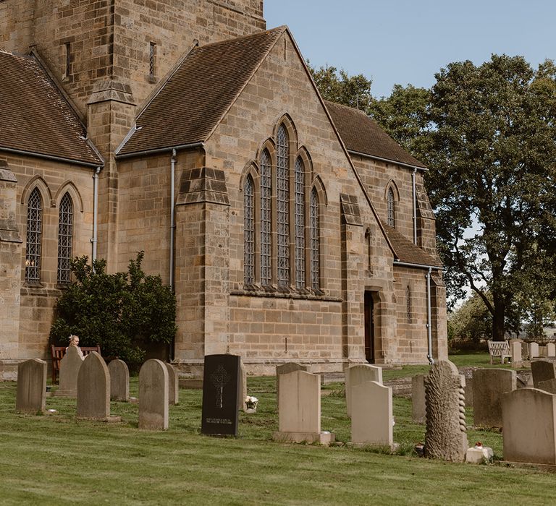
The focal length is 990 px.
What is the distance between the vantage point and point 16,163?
30.5 m

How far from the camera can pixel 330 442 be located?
15.5 meters

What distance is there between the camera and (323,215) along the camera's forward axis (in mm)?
34969

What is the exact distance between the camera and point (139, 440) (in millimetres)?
15305

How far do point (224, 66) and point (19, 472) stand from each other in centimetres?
2382

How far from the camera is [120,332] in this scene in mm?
29938

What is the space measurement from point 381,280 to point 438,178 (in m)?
19.5

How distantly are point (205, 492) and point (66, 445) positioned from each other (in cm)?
422

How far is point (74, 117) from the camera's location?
3416cm

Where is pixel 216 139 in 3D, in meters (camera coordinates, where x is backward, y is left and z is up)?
(-30.89, 1.90, 3.53)

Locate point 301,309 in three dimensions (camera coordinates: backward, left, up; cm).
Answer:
(-3353, -79, -192)

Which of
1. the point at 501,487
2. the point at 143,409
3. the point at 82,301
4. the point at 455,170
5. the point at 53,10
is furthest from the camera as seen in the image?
the point at 455,170

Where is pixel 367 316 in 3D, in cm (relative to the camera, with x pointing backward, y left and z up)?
(-3988, -359, -257)

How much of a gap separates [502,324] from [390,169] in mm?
17276

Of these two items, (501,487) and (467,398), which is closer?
(501,487)

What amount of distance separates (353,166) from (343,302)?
5.10m

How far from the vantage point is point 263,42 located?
33938mm

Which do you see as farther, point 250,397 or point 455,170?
point 455,170

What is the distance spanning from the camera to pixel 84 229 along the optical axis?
32.4m

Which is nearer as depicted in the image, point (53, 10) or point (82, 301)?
point (82, 301)

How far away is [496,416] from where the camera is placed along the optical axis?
17844 mm

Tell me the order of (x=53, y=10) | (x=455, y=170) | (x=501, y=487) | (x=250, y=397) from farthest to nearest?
(x=455, y=170), (x=53, y=10), (x=250, y=397), (x=501, y=487)

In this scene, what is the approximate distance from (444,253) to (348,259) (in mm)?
25074
